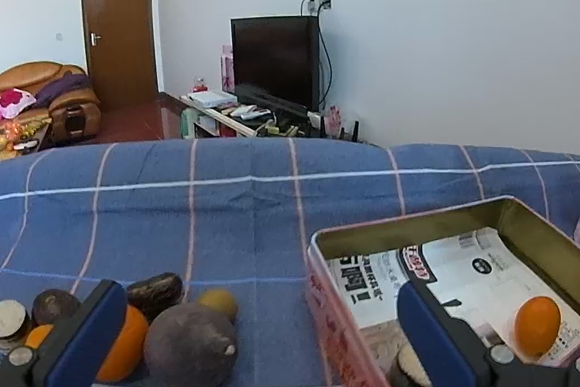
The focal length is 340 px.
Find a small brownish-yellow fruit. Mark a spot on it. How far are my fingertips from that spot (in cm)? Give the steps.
Where the fingertips would meet: at (259, 276), depth ≈ 13.1 cm
Small brownish-yellow fruit: at (221, 300), depth ≈ 20.0 cm
Forward = object depth - fingertip depth = 20.0 - 13.1 = 6.9 cm
Right of the fingertips ≈ -2.3 cm
Down from the fingertips ≈ 3.4 cm
Straight-line distance = √(forward² + right² + down²) = √(6.9² + (-2.3)² + 3.4²) = 8.0 cm
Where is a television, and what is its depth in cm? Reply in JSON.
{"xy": [274, 51], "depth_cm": 164.7}
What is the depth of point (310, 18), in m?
1.35
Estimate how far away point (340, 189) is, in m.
0.28
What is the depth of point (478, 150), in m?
0.30
